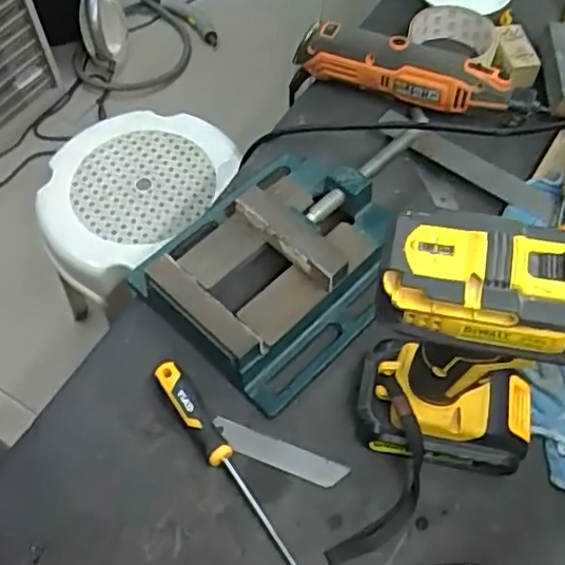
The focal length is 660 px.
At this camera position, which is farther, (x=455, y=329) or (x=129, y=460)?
(x=129, y=460)

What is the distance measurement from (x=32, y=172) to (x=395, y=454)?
3.968ft

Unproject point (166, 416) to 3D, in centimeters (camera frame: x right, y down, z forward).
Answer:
(-8.2, 9.5, 47.6)

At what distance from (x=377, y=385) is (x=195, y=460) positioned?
0.134 metres

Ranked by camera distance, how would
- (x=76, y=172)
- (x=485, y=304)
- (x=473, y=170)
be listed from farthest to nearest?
(x=76, y=172), (x=473, y=170), (x=485, y=304)

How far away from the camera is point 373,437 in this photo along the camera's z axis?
444 mm

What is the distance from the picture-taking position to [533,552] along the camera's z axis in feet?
1.360

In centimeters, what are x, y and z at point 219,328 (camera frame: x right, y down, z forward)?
(-4.3, 3.1, 45.5)

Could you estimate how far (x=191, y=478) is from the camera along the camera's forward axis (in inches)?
17.82

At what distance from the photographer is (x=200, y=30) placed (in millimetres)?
1812

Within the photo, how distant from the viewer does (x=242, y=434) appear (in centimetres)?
47.0

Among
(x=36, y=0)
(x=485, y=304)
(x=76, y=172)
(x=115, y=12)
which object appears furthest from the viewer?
(x=115, y=12)

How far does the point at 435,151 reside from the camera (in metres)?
0.571

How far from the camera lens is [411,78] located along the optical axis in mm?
580

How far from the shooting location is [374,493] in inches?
17.46

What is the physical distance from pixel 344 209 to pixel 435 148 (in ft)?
0.363

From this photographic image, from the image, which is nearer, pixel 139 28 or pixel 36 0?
pixel 36 0

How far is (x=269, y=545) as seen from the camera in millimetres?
425

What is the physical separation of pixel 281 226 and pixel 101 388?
17.8cm

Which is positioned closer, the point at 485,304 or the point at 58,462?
the point at 485,304

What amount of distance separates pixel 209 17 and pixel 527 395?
160.1cm

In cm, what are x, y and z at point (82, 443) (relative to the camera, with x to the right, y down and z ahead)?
(-14.0, 11.2, 47.3)

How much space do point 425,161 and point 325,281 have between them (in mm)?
172
